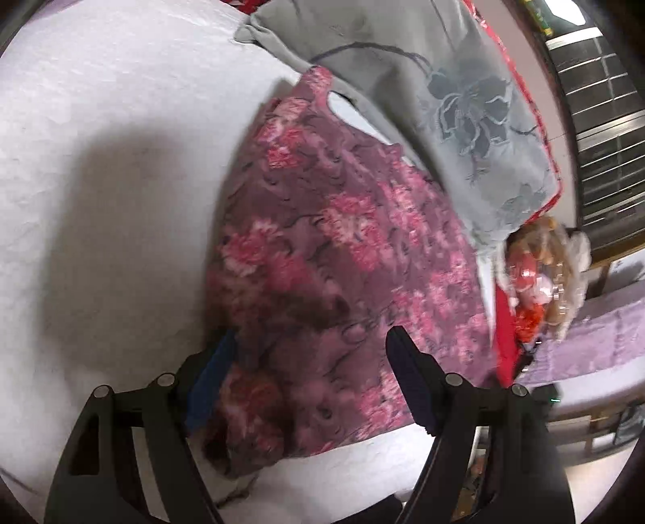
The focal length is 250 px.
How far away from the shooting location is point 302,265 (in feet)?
0.445

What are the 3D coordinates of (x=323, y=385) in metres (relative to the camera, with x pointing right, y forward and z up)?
(0.006, 0.127, -0.067)

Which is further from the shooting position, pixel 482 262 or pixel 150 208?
pixel 482 262

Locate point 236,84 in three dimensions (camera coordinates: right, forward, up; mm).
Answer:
(-68, 171, 160)

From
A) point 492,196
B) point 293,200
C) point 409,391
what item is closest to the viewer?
point 409,391

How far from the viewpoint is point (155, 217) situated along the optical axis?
11.6cm

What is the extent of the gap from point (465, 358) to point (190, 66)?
448 millimetres

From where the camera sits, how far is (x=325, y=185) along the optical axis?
162 millimetres

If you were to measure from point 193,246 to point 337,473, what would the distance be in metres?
0.194

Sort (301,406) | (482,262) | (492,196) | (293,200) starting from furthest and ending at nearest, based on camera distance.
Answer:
(482,262) → (492,196) → (293,200) → (301,406)

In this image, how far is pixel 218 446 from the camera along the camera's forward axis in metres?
0.096

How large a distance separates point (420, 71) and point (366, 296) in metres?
0.276

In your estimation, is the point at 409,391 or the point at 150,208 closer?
the point at 409,391

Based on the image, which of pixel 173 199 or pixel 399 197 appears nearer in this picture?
pixel 173 199

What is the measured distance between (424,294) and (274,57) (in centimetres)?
31.3

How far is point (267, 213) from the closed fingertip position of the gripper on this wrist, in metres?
0.067

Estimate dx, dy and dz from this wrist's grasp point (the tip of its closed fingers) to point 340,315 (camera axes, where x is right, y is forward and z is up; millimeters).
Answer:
(17, 13, 5)

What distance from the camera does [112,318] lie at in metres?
0.091

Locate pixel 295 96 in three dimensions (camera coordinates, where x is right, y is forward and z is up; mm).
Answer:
(-13, 159, 128)

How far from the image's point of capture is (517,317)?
71.5cm

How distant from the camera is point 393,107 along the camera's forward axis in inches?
10.26

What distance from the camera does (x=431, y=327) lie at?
0.230 m

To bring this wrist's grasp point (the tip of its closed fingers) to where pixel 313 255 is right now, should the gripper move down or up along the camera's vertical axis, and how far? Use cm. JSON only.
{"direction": "up", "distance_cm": 4.0}

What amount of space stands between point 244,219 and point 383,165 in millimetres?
164

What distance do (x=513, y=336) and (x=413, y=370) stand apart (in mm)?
962

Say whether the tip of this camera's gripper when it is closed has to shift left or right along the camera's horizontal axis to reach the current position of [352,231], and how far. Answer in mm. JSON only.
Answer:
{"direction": "right", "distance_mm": 26}

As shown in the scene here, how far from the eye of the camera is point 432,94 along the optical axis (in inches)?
9.28
